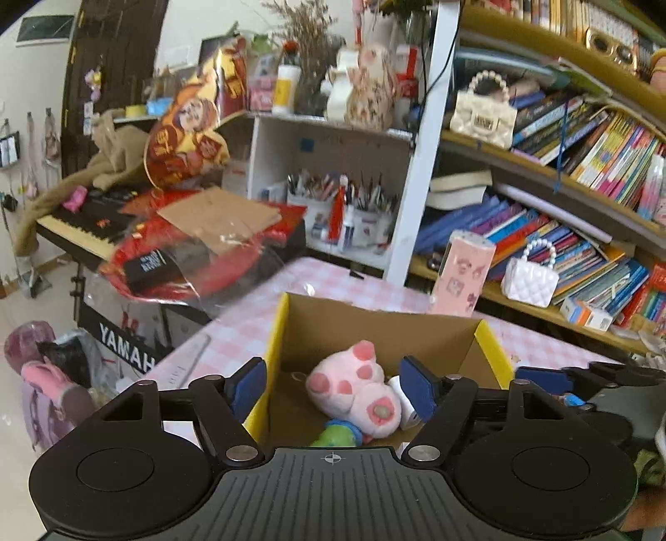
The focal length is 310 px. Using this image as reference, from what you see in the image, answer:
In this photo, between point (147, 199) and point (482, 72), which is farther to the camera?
point (147, 199)

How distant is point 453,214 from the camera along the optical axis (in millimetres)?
642

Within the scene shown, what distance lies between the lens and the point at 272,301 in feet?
1.699

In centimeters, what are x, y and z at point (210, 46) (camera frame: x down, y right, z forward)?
(-89.4, -46.3, 83.0)

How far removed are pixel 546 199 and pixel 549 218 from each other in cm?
4.6

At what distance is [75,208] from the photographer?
27.65 inches

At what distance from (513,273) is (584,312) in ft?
0.715

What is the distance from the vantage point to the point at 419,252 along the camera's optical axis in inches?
26.86

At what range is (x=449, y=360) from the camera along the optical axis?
0.369 metres

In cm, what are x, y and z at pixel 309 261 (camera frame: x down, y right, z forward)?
(-5.7, -5.5, 68.5)

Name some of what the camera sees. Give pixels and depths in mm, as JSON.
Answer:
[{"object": "keyboard", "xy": [83, 225], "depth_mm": 638}, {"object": "bookshelf", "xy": [541, 175], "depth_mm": 499}, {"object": "table", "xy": [250, 316], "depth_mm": 471}, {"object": "tall pink container", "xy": [464, 275], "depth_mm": 485}, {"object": "pink plush toy", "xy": [354, 389], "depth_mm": 298}]

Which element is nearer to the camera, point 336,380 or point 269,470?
point 269,470

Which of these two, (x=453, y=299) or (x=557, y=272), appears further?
(x=557, y=272)

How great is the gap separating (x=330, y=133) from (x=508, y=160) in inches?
21.39

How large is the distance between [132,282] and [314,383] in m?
0.363

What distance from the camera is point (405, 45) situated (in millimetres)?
545

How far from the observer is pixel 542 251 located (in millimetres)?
570

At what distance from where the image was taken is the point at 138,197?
0.730 m
